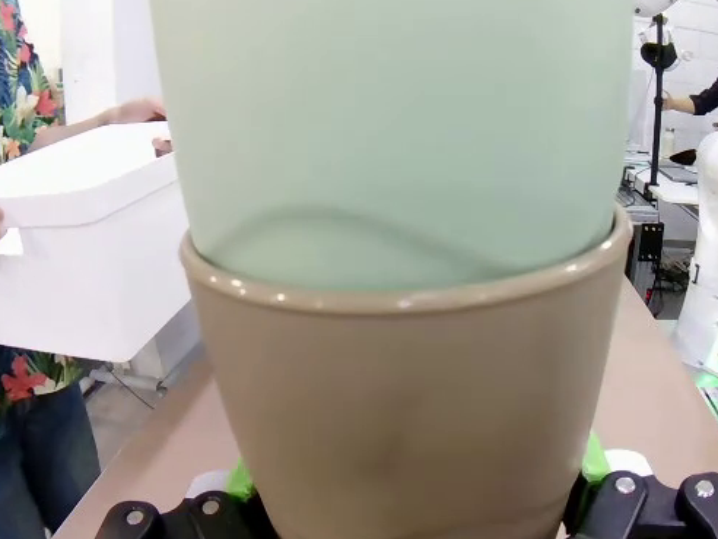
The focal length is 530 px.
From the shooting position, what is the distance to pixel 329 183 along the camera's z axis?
67 mm

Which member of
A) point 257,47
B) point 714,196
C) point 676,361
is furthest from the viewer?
point 714,196

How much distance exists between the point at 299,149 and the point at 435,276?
24mm

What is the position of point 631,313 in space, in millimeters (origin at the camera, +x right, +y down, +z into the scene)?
(398, 66, 703)

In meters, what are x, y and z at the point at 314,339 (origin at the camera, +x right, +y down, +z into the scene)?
(-0.006, 0.009, 0.071)

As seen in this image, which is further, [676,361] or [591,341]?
[676,361]

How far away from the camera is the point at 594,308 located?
76 mm

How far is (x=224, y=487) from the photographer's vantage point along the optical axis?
0.108m

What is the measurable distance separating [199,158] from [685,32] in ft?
13.415

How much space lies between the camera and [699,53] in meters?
3.016

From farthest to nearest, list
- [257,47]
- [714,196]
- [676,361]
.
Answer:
[714,196], [676,361], [257,47]

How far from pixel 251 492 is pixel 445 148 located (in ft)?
0.276

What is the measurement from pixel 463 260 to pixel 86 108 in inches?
79.35

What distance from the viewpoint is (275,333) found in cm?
7.3

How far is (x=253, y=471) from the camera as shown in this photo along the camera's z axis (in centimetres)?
9.6

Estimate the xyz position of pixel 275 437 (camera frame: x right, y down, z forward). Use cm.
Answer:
(-1.4, 2.8, 8.4)

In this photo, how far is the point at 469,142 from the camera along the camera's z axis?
0.207 ft

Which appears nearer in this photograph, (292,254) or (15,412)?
(292,254)

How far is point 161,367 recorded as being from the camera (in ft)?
7.260

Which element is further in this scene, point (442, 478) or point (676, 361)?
point (676, 361)

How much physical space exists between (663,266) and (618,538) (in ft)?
13.163

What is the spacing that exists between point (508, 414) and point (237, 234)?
0.048 meters

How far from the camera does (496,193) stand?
0.066 metres
